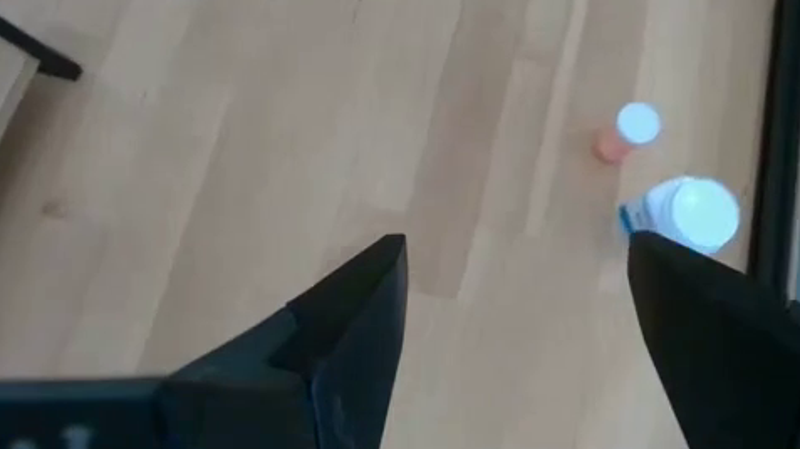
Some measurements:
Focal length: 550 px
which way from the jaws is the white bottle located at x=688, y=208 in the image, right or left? right
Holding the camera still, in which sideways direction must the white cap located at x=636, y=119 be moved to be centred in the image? left
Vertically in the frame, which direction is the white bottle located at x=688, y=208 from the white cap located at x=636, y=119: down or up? down
